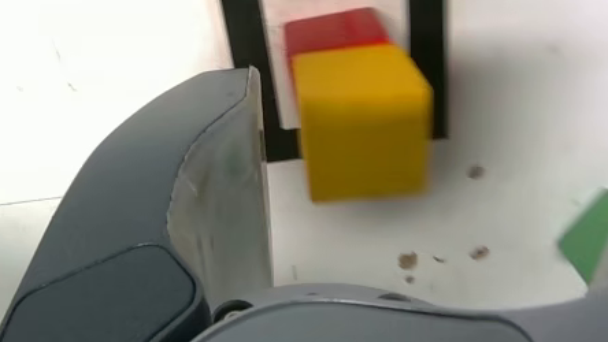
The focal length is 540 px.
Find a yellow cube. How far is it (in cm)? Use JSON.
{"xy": [364, 96], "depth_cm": 16.5}
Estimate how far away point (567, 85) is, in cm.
24.9
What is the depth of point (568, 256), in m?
0.288
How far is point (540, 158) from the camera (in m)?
0.268
